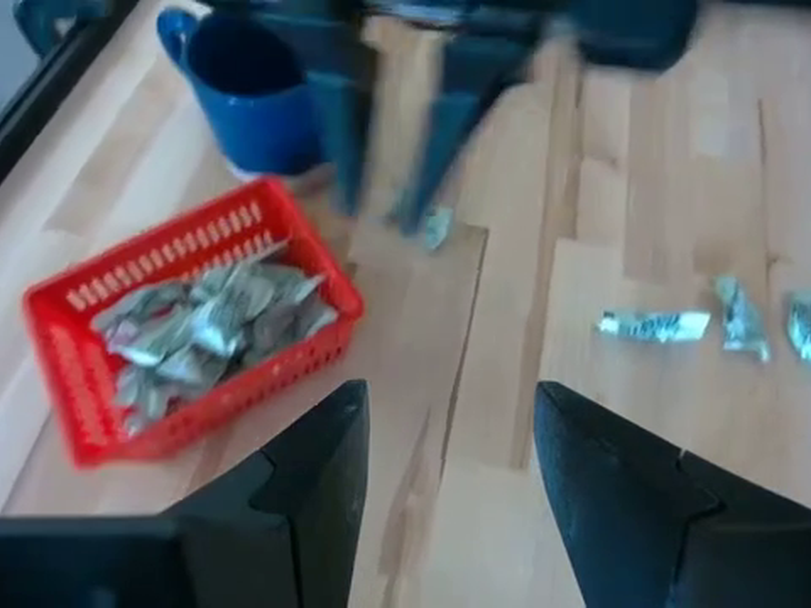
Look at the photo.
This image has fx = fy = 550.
> Distance from the jaw tips to the red basket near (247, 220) along the approach axis? Round it.
approx. 23 centimeters
> Distance from the jaw tips to the dark blue mug along the approach axis? Round it.
approx. 31 centimeters
> For the dark blue mug, what's the left/right correction for the gripper? Round it.
left 13 centimeters
> Is the red basket positioned to the left or right of the gripper in this frame?
left
